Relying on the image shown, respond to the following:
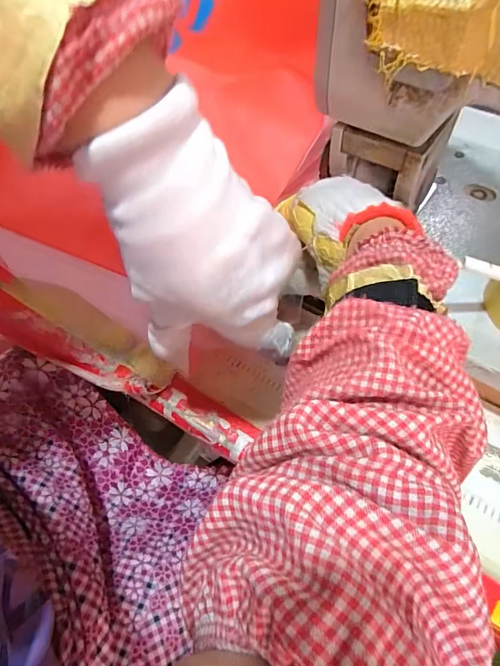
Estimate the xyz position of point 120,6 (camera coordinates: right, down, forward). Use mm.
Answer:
(-38, -95, 128)

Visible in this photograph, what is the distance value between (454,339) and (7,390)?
0.422 metres

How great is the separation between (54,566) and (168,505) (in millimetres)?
149

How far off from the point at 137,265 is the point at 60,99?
6.5 cm

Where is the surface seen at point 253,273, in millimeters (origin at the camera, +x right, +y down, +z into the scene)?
(2, -26, 192)

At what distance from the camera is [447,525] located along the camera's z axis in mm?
116

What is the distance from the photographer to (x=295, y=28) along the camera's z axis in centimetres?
38.7

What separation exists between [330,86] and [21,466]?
388mm

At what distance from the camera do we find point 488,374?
0.278 m

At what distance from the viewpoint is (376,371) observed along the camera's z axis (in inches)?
6.15

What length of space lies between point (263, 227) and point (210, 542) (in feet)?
0.461

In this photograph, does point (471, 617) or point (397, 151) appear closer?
point (471, 617)

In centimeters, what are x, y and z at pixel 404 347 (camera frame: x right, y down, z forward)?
(6.3, 0.7, 16.4)

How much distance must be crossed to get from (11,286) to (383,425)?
1.168 ft

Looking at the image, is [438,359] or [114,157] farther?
[438,359]

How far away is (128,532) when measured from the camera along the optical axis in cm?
40.6

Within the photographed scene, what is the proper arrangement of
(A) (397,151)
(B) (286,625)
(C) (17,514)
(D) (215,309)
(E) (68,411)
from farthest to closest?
(E) (68,411) → (C) (17,514) → (A) (397,151) → (D) (215,309) → (B) (286,625)

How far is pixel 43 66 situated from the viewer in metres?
0.123

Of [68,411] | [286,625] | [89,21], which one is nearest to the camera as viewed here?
[286,625]

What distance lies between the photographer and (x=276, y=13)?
38.0cm

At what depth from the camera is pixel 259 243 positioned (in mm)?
193

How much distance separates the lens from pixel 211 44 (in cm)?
37.5

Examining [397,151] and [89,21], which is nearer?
[89,21]
